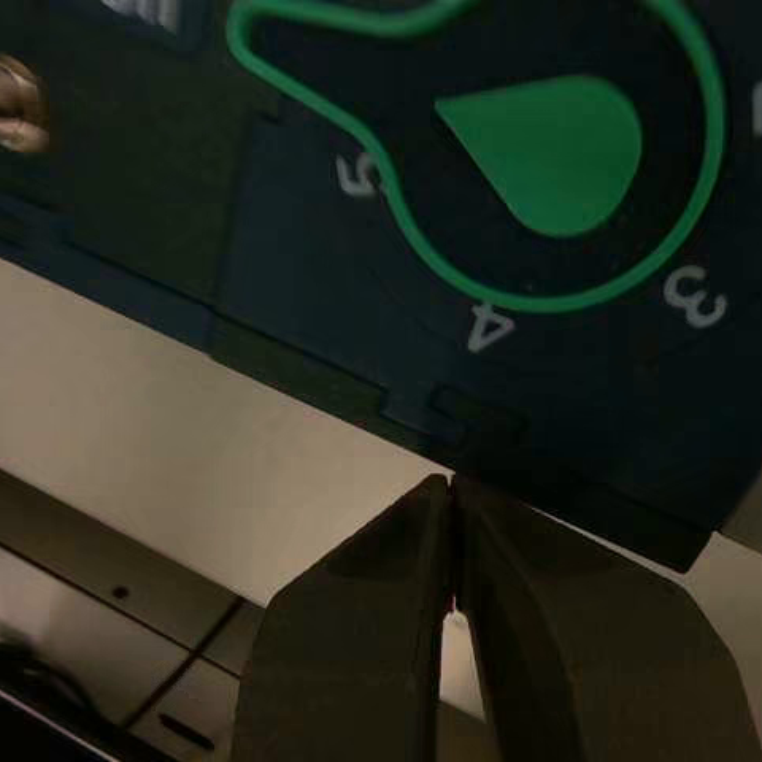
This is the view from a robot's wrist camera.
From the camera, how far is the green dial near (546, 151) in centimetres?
8.2 cm

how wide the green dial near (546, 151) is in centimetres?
1.9 cm

